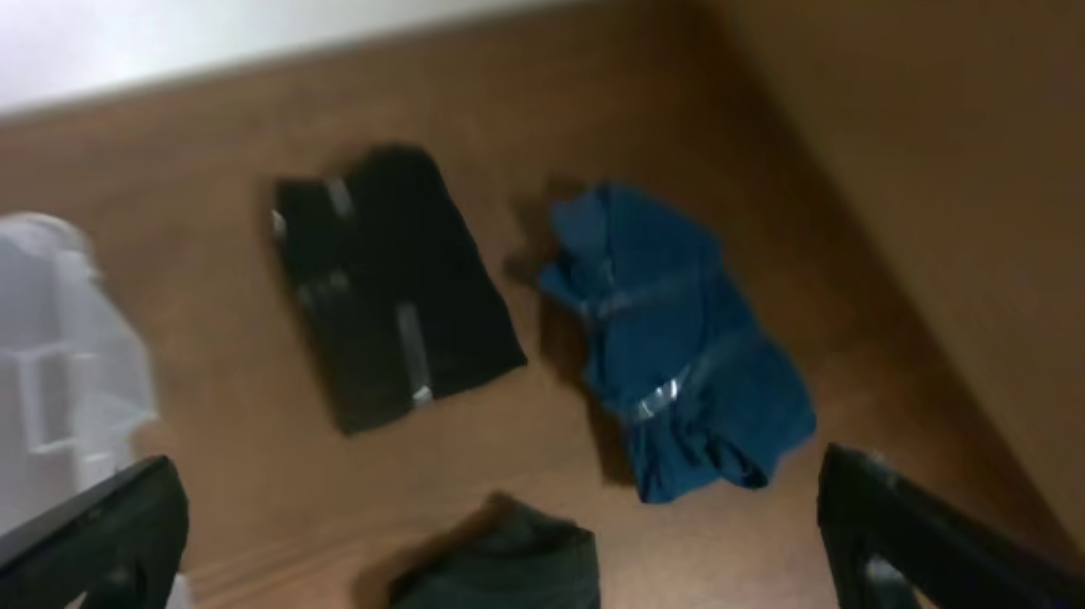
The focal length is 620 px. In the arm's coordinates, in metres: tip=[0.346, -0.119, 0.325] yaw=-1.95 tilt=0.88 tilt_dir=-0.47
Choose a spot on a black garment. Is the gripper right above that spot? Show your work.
Black garment: at (397, 295)
Going straight down, the gripper lands at: (419, 541)
Offset right in the picture: about -0.022 m
Offset up in the picture: about 0.150 m
Picture right, in the arm's axes = (cos(yaw), sin(yaw)) = (cos(-1.95), sin(-1.95)) = (-0.370, -0.929)
Picture up, in the arm's axes = (-sin(yaw), cos(yaw)) = (0.929, -0.370)
Move = offset right * picture right + offset up * picture up = -0.022 * (-0.370, -0.929) + 0.150 * (0.929, -0.370) = (0.147, -0.035) m
Goal = tip + move = (0.346, -0.119) + (0.147, -0.035) = (0.493, -0.154) m
Length of the move = sqrt(0.147^2 + (-0.035)^2) = 0.151 m
Lined up (within 0.02 m)? 0.151 >= 0.02, so no
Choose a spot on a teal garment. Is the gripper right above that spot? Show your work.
Teal garment: at (696, 381)
Going straight down, the gripper lands at: (419, 541)
Offset right in the picture: about 0.173 m
Offset up in the picture: about 0.095 m
Picture right, in the arm's axes = (cos(yaw), sin(yaw)) = (cos(-1.95), sin(-1.95)) = (-0.370, -0.929)
Picture up, in the arm's axes = (-sin(yaw), cos(yaw)) = (0.929, -0.370)
Move = offset right * picture right + offset up * picture up = 0.173 * (-0.370, -0.929) + 0.095 * (0.929, -0.370) = (0.024, -0.196) m
Goal = tip + move = (0.346, -0.119) + (0.024, -0.196) = (0.370, -0.315) m
Length of the move = sqrt(0.024^2 + (-0.196)^2) = 0.197 m
Lined up (within 0.02 m)? 0.197 >= 0.02, so no
